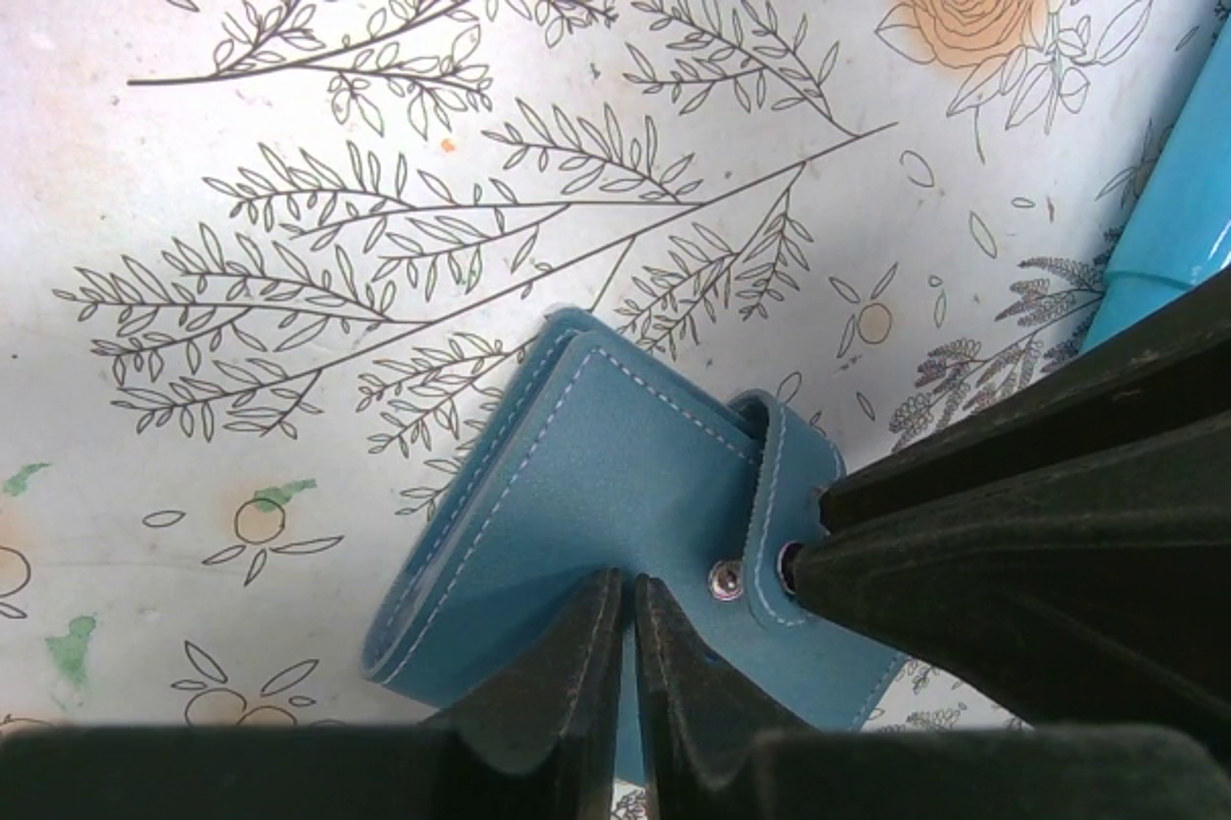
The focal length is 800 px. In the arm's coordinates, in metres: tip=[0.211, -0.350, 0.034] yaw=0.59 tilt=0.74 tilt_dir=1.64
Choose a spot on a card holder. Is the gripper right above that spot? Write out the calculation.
Card holder: pixel (603, 466)
Where the gripper would land: (626, 592)
Gap right in the picture ≈ -0.003 m
Gap up in the picture ≈ 0.024 m
Picture right, in the arm's axes = (cos(yaw), sin(yaw)) = (cos(0.59), sin(0.59)) = (0.831, 0.556)
Picture up, in the arm's axes = (-sin(yaw), cos(yaw)) = (-0.556, 0.831)
Move = gap right × picture right + gap up × picture up = -0.003 × (0.831, 0.556) + 0.024 × (-0.556, 0.831) = (-0.016, 0.018) m
Target = tip + move = (0.211, -0.350) + (-0.016, 0.018) = (0.195, -0.332) m
Length of the move = √((-0.016)² + 0.018²) = 0.024 m
Lined up (within 0.02 m)? 0.024 ≥ 0.02, so no
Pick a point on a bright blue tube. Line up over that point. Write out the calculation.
Bright blue tube: pixel (1223, 188)
Where the gripper would land: (626, 592)
Gap right in the picture ≈ 0.140 m
Gap up in the picture ≈ 0.078 m
Picture right, in the arm's axes = (cos(yaw), sin(yaw)) = (cos(0.59), sin(0.59)) = (0.831, 0.556)
Picture up, in the arm's axes = (-sin(yaw), cos(yaw)) = (-0.556, 0.831)
Move = gap right × picture right + gap up × picture up = 0.140 × (0.831, 0.556) + 0.078 × (-0.556, 0.831) = (0.073, 0.143) m
Target = tip + move = (0.211, -0.350) + (0.073, 0.143) = (0.284, -0.207) m
Length of the move = √(0.073² + 0.143²) = 0.161 m
Lined up already (within 0.02 m)? 0.161 ≥ 0.02, so no
